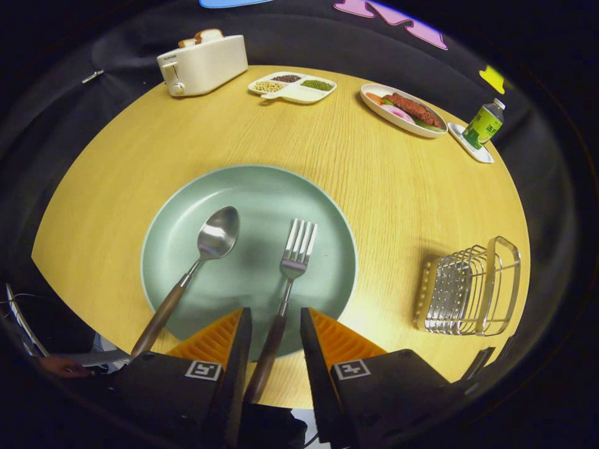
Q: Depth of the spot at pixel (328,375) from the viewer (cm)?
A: 6.6 cm
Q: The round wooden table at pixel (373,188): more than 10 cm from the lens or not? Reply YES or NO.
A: YES
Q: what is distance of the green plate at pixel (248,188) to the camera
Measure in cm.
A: 21.7 cm
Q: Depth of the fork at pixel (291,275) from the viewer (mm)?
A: 177 mm
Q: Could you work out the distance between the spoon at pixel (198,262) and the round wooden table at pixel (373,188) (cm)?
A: 21.9 cm
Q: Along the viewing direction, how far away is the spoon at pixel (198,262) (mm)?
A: 173 mm
